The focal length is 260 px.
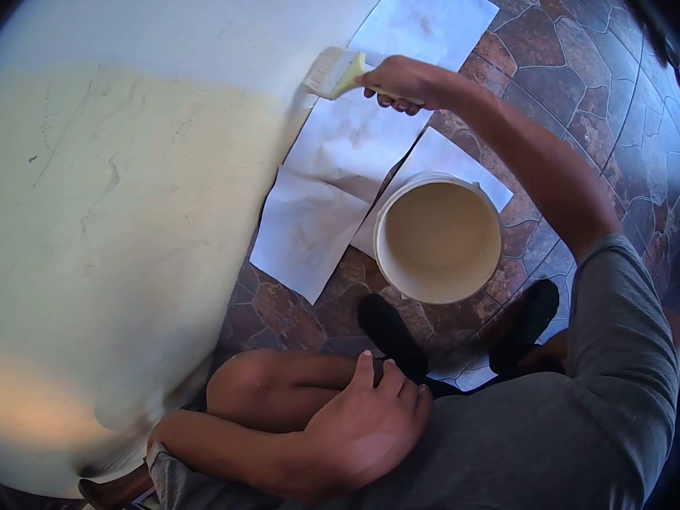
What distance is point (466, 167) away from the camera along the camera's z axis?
437 millimetres

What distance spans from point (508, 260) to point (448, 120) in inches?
12.13

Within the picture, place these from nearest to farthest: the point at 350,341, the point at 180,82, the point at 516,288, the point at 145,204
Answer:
the point at 180,82 < the point at 145,204 < the point at 516,288 < the point at 350,341

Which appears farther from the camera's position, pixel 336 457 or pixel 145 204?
pixel 145 204

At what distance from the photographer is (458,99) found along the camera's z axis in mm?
236

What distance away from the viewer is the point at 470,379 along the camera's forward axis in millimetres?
606

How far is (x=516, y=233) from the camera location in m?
0.446

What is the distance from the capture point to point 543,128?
181 millimetres

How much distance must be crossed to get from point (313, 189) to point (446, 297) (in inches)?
13.40

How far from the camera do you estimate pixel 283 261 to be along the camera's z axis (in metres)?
0.640

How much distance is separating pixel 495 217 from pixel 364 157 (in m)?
0.284

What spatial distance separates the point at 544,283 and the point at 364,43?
63.3cm

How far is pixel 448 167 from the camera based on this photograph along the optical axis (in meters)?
0.448

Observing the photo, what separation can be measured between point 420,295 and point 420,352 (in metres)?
0.326

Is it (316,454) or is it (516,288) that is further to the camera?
(516,288)

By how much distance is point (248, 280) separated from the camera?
0.714 metres

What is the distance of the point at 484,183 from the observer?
432mm

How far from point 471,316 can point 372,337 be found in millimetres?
252

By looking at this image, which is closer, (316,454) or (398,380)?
(316,454)

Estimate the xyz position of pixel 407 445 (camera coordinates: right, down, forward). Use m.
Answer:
(0.055, 0.151, 0.164)

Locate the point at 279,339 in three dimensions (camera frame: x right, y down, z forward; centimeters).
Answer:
(-18.5, 25.9, 76.1)

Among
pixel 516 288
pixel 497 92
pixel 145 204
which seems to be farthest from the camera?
pixel 516 288

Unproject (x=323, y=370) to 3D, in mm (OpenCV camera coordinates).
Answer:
(-21, 148, 313)
